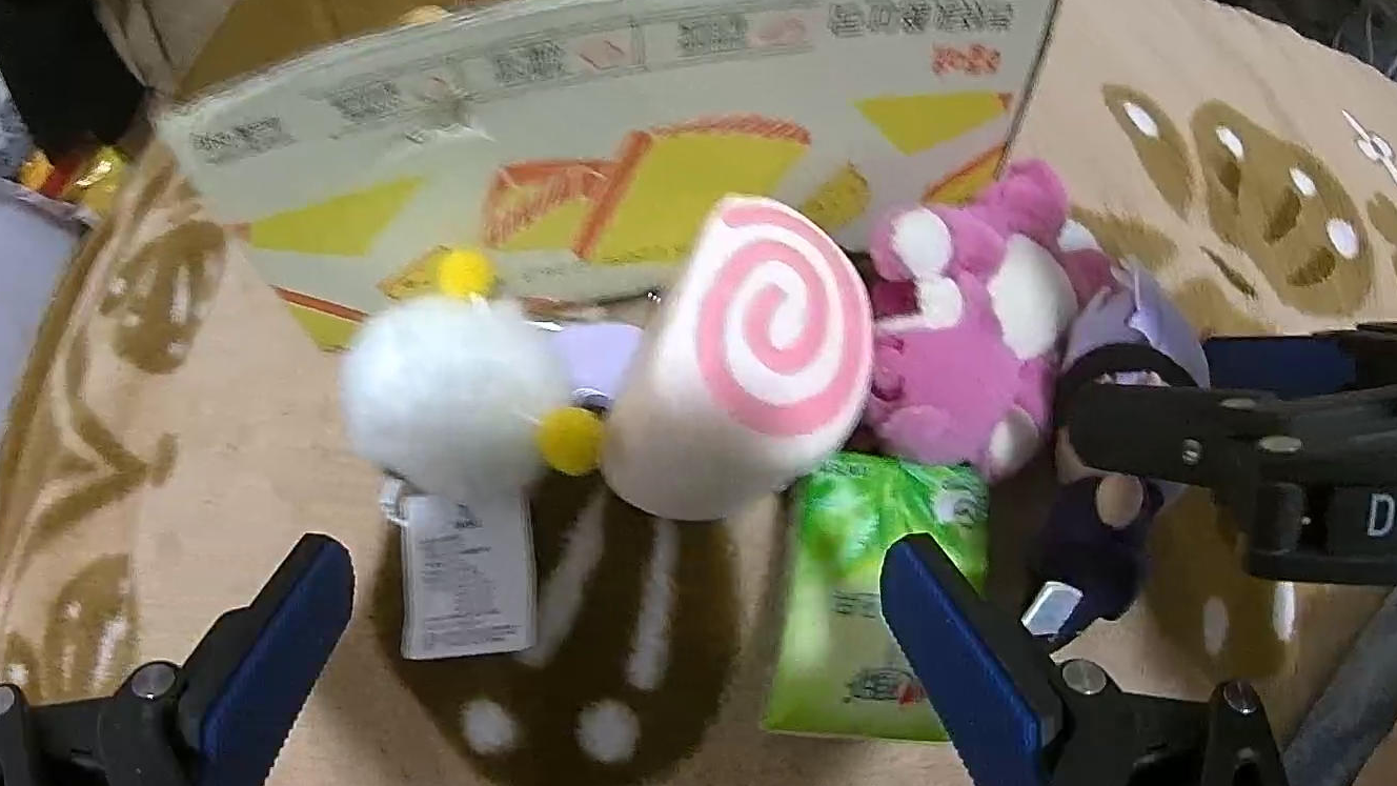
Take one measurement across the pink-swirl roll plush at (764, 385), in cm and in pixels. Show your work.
Real span ~ 5.3 cm
Edge pixels: (651, 324), (850, 431)
Span in the image = sqrt((850 - 651)**2 + (431 - 324)**2) = 226 px
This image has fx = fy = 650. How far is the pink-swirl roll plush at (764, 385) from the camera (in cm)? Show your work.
Depth = focal length * real span / span in the image = 650 * 5.3 / 226 = 15.2 cm
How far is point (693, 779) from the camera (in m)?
0.149
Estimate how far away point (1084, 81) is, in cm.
27.0
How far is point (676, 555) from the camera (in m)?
0.182
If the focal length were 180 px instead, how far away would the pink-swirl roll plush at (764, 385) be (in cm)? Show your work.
Depth = focal length * real span / span in the image = 180 * 5.3 / 226 = 4.2 cm
